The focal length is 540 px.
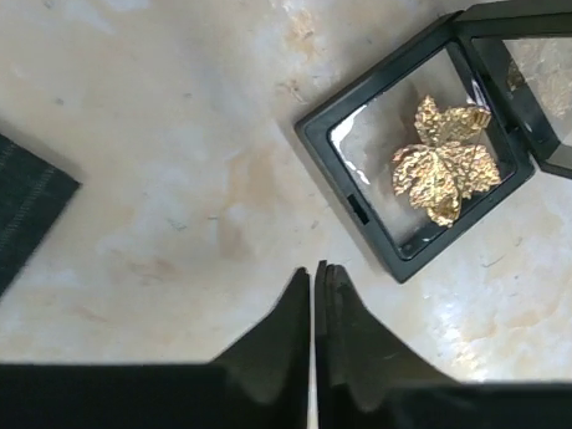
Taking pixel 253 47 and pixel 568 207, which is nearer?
pixel 253 47

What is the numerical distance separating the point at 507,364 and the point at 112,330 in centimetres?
16.7

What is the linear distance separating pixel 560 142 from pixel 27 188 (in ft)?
0.562

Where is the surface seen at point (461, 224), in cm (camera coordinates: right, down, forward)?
(6.5, 0.4, 19.4)

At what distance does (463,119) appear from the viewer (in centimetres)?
18.3

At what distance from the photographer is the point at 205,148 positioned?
170 mm

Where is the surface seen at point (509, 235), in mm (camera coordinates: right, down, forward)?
(92, 9, 216)

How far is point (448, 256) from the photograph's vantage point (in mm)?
209

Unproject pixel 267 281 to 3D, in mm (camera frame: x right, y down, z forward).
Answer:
(-6, 23, 188)

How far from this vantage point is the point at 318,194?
0.186 meters

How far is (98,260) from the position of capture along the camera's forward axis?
0.555 feet

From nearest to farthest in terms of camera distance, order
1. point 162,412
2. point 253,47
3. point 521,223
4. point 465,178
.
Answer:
point 162,412 < point 253,47 < point 465,178 < point 521,223

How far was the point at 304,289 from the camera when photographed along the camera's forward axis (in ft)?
0.405

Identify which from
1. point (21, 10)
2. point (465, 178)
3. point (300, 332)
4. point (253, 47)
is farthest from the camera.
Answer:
point (465, 178)

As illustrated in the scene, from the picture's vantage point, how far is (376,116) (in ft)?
0.606

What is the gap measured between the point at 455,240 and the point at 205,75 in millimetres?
106

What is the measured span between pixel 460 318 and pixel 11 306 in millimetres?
164

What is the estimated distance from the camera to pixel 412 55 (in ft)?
0.574

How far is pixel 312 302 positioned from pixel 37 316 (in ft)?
0.319

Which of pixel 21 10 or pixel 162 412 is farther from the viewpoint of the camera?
pixel 21 10

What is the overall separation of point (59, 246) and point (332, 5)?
0.113 metres

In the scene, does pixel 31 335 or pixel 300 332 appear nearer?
pixel 300 332

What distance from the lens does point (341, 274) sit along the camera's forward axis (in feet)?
0.452
